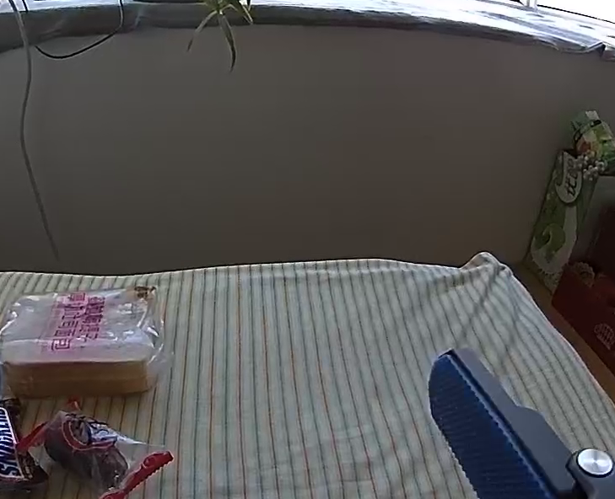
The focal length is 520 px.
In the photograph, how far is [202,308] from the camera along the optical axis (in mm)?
400

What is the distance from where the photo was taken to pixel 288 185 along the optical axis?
783 mm

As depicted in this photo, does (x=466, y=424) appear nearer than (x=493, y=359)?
Yes

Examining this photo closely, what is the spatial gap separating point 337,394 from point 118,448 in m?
0.15

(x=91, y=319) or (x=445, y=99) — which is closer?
(x=91, y=319)

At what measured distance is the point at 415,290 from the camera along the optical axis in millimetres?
437

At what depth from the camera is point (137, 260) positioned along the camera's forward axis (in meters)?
0.79

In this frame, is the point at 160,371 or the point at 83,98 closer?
the point at 160,371

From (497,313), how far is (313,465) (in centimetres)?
21.0

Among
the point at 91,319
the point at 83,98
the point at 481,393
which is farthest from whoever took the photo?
the point at 83,98

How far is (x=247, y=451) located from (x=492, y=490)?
0.23 metres

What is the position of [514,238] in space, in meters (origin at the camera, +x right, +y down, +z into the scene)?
(0.404, -0.013, 0.957)

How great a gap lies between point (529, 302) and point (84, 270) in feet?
2.15

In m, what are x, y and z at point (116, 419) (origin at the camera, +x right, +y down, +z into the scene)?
(-0.116, 0.110, 0.301)

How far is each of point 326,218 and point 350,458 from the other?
1.840 feet

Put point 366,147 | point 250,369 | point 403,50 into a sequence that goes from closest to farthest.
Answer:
point 250,369
point 403,50
point 366,147

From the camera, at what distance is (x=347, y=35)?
692 mm

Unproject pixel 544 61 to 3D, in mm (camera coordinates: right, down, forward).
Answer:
(411, -299, 770)

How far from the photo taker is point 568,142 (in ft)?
2.82

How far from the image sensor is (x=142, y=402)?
31.7cm

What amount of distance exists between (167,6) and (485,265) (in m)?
0.51

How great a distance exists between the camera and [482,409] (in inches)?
3.51

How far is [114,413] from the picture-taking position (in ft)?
1.00
